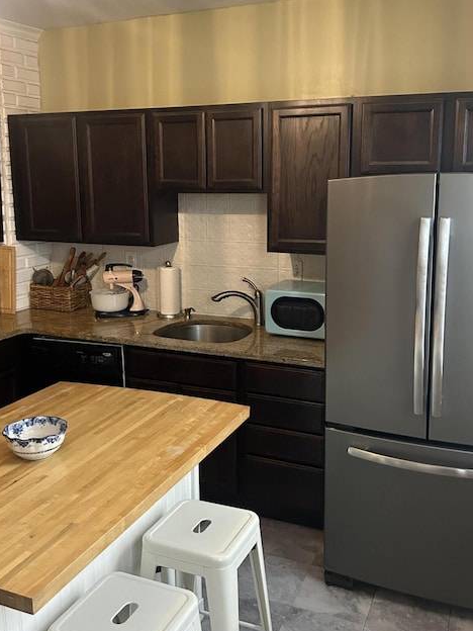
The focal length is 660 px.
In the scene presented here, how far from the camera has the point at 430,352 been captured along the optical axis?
8.32 ft

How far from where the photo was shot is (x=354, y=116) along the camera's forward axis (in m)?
3.10

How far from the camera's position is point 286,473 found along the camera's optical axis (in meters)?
3.29

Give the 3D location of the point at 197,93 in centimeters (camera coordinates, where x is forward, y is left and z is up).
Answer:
(375, 23, 129)

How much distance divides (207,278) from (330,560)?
175 cm

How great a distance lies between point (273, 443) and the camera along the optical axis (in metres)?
3.29

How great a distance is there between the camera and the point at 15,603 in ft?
4.43

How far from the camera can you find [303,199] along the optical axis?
3.26 metres

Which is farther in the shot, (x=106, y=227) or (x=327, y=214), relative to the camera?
(x=106, y=227)

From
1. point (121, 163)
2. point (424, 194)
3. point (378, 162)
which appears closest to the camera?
point (424, 194)

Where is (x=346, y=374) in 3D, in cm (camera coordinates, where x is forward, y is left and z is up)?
(273, -45, -24)

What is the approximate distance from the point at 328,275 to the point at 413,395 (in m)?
0.58

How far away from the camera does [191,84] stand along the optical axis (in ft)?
12.3

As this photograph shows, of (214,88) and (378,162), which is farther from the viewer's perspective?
(214,88)

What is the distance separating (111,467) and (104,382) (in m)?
1.75

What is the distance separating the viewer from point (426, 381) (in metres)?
2.57

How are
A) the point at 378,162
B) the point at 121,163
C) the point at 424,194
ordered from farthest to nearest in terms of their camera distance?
the point at 121,163 → the point at 378,162 → the point at 424,194

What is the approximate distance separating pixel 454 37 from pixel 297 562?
2623mm

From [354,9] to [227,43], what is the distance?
2.38ft

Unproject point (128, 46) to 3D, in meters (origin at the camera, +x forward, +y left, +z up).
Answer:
(3.86, 0.65, 1.62)

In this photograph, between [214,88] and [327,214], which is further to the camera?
[214,88]

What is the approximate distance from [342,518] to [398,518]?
0.25 meters

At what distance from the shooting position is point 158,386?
3478mm
